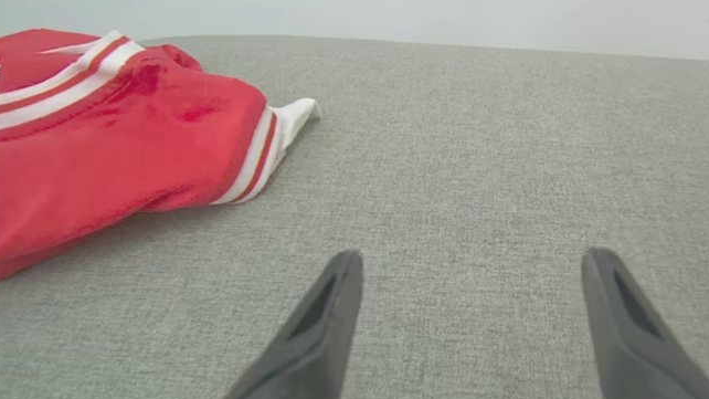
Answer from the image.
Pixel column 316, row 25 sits 65 cm from the camera.
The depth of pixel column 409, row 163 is 28 cm.
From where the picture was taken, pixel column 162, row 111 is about 27 cm away.
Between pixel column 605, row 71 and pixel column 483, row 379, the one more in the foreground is pixel column 483, row 379.
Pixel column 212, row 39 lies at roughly 51 cm from the camera.
